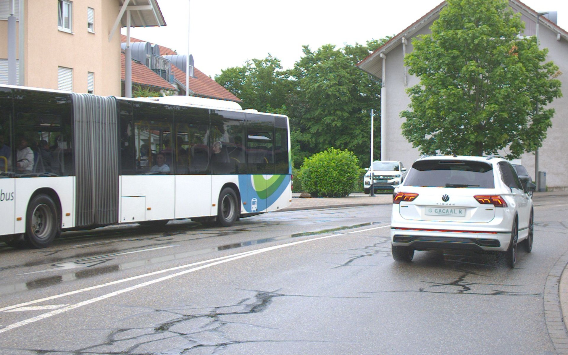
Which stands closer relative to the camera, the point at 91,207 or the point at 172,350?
the point at 172,350

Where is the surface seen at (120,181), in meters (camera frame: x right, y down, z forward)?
(-3.13, 0.14, 19.62)

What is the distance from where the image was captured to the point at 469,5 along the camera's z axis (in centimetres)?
4903

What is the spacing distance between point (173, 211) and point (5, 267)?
6.93 m

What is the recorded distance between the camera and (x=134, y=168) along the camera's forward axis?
1991cm

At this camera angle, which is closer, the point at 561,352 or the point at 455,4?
the point at 561,352

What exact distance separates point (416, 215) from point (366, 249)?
332 centimetres

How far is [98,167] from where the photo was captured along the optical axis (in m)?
19.0

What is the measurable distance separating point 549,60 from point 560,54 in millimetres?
11084

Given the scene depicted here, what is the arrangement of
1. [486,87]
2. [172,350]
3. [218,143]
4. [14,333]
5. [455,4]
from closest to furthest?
[172,350] < [14,333] < [218,143] < [486,87] < [455,4]

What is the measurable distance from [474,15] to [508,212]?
36408 mm

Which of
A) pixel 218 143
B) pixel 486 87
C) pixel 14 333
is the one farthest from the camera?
pixel 486 87

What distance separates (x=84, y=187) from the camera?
1844cm

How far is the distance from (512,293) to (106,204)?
361 inches

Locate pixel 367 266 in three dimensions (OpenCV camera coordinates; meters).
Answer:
(1.25, 1.36, 14.89)

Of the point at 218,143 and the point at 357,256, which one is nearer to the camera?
the point at 357,256

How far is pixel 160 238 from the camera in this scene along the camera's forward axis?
2032cm

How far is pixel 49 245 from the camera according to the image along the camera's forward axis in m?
17.6

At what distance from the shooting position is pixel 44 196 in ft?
57.1

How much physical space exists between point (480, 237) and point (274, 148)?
13.1 m

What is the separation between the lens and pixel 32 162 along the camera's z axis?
56.9 feet

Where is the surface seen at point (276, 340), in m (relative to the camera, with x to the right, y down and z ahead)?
(-0.05, 1.44, 8.85)

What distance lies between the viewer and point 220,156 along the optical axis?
23707 millimetres
